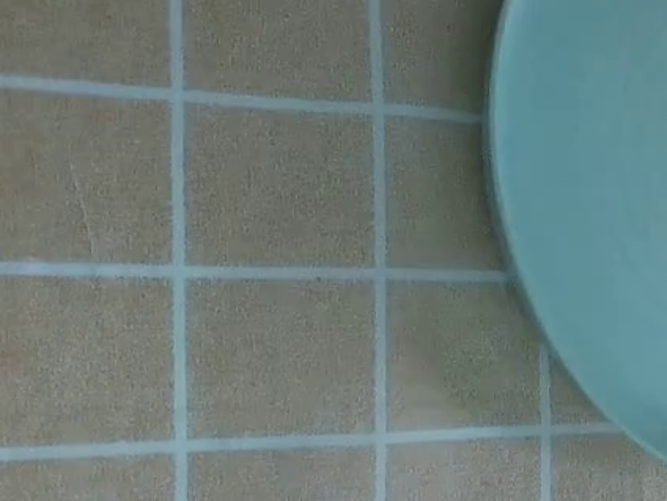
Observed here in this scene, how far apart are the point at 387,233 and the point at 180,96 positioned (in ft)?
0.19

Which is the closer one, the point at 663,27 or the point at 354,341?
the point at 354,341

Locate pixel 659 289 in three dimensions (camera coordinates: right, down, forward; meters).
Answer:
(0.087, 0.010, 0.375)

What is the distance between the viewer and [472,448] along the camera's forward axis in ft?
1.15

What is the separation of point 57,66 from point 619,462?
0.17 m

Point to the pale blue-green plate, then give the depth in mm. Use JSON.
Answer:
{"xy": [661, 180], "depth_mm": 376}

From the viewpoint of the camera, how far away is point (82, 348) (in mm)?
316

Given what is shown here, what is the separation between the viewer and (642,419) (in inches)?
14.18

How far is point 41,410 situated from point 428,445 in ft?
0.31

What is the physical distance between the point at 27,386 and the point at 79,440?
1.6cm

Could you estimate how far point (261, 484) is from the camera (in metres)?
0.33

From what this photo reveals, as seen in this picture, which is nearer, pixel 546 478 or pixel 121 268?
pixel 121 268

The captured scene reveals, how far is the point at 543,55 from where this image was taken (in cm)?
36.0

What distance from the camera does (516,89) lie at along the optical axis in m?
0.35

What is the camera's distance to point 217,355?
32.8cm

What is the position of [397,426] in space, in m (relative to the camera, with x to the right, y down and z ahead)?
(0.015, 0.043, 0.344)

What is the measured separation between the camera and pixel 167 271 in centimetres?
32.4
